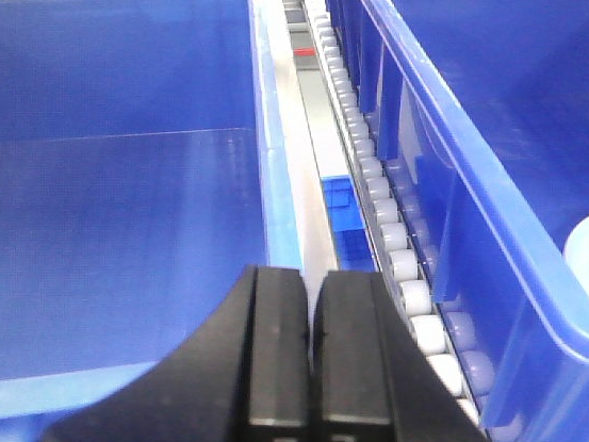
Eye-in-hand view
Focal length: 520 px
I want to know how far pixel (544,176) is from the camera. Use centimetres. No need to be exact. 55
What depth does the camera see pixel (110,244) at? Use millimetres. 473
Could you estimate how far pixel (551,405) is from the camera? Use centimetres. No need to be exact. 26
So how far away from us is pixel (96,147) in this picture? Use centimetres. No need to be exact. 57
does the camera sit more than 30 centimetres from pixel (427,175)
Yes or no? Yes
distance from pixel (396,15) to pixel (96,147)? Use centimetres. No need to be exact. 34
